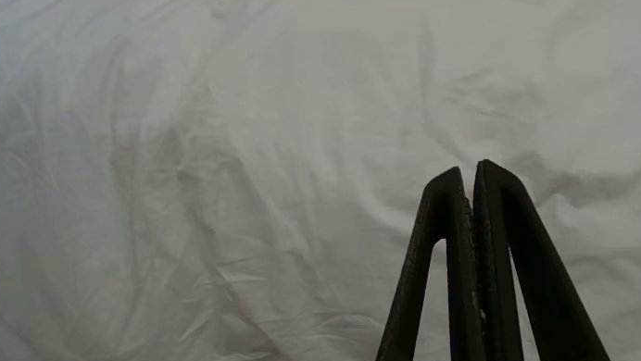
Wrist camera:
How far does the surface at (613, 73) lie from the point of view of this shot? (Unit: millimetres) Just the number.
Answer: 462
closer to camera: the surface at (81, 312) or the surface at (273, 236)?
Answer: surface at (273, 236)
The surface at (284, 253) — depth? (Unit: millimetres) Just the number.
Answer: 511
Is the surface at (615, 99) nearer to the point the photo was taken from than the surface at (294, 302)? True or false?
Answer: True.
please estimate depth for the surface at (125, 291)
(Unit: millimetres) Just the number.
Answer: 594
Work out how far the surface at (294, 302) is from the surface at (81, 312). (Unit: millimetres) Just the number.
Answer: 228
